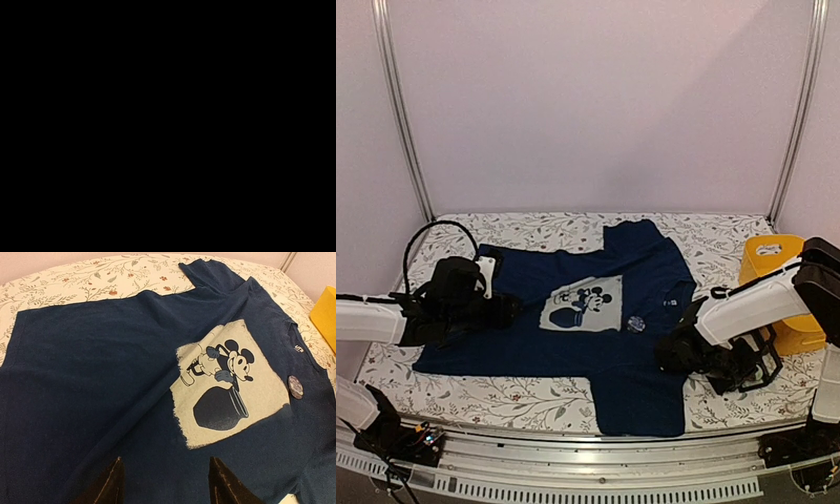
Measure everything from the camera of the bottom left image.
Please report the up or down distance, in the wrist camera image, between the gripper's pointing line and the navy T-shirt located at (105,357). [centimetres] The navy T-shirt located at (105,357) is 1.2cm up.
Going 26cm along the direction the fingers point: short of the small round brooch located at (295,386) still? no
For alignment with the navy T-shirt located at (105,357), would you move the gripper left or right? Left, as far as I can tell.
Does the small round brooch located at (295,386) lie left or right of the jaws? I'm going with right.
